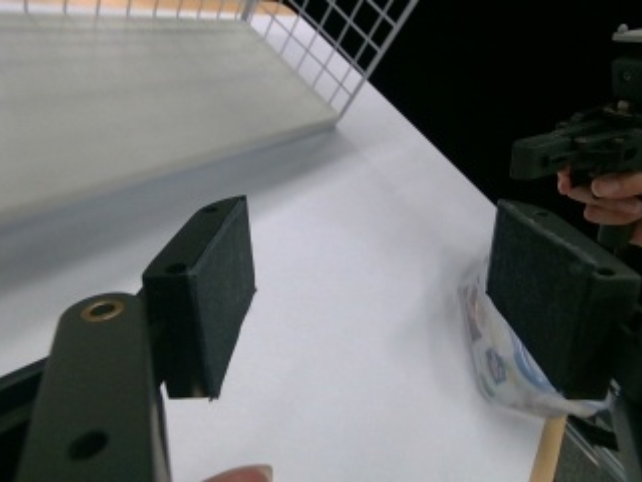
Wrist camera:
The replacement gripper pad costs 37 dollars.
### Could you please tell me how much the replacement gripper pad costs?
The replacement gripper pad costs 37 dollars.

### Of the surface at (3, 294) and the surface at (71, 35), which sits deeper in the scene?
surface at (71, 35)

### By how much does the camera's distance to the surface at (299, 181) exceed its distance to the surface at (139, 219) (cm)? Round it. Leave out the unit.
10

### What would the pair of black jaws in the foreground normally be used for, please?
Gripping and picking up objects

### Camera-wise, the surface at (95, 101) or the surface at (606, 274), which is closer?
surface at (606, 274)

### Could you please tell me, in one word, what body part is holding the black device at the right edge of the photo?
Hand

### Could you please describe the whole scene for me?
Two black gripper jaws are held over a white surface, with a pale flat panel and a white wire grid towards the back. A clear plastic package with white and blue contents sits near the right-hand edge of the surface. At the far right, a hand holds another black device against a dark background.

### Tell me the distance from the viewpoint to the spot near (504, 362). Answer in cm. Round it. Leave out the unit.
30

